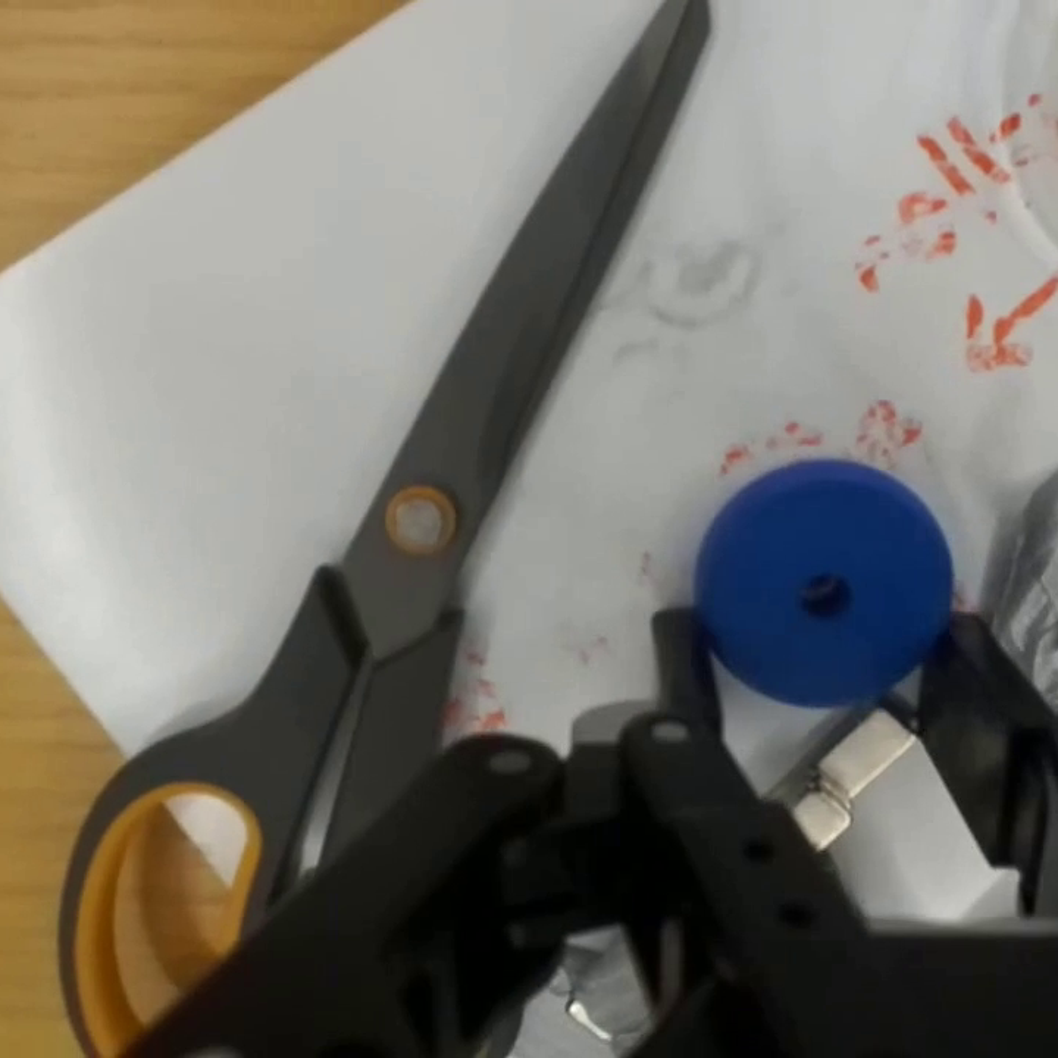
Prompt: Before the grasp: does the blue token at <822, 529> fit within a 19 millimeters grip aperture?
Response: no

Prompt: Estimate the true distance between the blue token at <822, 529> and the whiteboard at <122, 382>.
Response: 105 millimeters

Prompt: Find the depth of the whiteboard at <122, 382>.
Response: 160 millimeters

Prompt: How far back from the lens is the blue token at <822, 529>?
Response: 153 millimeters

